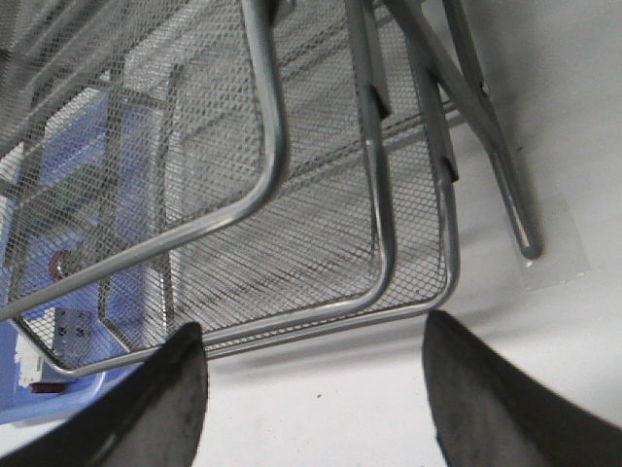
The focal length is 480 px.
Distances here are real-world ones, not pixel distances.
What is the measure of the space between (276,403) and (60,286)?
0.553 ft

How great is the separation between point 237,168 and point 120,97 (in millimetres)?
113

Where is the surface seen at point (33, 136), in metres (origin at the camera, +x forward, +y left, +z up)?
(0.278, 0.158, 0.049)

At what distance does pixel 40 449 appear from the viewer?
0.07 m

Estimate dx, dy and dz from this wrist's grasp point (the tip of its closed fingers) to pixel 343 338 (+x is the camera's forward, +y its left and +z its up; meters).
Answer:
(0.180, -0.019, -0.040)

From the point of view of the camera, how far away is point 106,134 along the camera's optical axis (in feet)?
0.75

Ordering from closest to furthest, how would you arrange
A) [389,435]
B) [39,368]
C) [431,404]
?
[431,404] → [389,435] → [39,368]

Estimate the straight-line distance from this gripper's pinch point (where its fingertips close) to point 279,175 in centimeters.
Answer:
5.0

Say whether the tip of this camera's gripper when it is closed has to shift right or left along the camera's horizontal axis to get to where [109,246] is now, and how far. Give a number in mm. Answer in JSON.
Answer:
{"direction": "left", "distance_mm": 81}

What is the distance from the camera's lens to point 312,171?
0.34m

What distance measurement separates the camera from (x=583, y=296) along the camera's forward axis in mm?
225

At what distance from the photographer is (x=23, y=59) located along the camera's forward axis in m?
0.32

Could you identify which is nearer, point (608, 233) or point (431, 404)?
point (431, 404)

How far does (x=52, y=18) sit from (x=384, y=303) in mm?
272

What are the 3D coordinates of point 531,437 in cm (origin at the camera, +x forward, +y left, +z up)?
(6.4, -3.0, -2.9)

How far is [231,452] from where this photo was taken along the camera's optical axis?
1.080 ft

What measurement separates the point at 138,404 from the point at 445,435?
0.06 meters

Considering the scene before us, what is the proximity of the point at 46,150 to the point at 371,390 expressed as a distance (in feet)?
0.74

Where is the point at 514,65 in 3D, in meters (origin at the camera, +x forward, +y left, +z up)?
(0.276, -0.118, 0.090)

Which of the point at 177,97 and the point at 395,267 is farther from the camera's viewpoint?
the point at 177,97

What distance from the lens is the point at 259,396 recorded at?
0.33 metres

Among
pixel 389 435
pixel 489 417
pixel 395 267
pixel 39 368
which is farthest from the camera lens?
pixel 39 368

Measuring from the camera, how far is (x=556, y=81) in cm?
25.9

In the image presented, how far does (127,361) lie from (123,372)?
16.9 cm

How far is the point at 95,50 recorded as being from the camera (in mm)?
259

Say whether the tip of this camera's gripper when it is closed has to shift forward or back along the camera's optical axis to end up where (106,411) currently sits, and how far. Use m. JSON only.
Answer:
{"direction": "back", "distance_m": 0.040}

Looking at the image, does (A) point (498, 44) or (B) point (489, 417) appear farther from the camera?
(A) point (498, 44)
